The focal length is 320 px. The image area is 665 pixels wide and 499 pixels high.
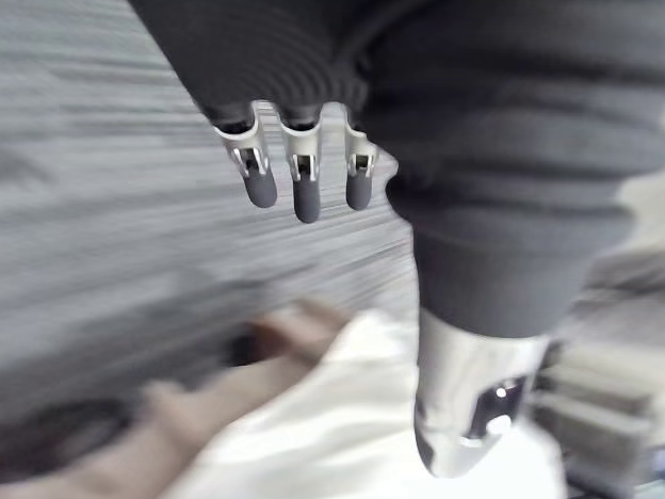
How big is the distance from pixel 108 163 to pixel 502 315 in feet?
1.993

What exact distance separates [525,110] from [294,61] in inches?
1.67

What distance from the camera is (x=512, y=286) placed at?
0.195 ft

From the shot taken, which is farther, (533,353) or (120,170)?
(120,170)

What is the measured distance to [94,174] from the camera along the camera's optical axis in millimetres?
506

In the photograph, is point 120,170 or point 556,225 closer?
point 556,225

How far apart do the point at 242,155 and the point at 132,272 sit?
0.503 m

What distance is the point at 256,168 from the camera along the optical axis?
0.155 meters

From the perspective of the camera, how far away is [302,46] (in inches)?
2.28

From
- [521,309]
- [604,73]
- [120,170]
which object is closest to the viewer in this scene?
[604,73]

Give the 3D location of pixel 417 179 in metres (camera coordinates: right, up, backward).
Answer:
(0.015, 0.012, -0.057)

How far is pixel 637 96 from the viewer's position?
4.0 cm

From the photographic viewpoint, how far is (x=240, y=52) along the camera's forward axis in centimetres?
6.7

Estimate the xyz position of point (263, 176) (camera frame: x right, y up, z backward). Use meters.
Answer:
(-0.034, 0.036, -0.161)

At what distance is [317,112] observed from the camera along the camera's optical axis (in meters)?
0.130

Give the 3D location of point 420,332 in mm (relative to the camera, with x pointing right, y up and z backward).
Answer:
(22, -21, -80)

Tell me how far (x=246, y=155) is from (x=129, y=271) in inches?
19.86

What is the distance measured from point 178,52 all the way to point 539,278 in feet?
0.284

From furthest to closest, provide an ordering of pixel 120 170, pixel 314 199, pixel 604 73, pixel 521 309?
pixel 120 170
pixel 314 199
pixel 521 309
pixel 604 73

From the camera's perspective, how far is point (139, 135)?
534 millimetres

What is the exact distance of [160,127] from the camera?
547mm

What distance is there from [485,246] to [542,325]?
0.064 ft

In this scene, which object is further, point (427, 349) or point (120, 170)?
point (120, 170)
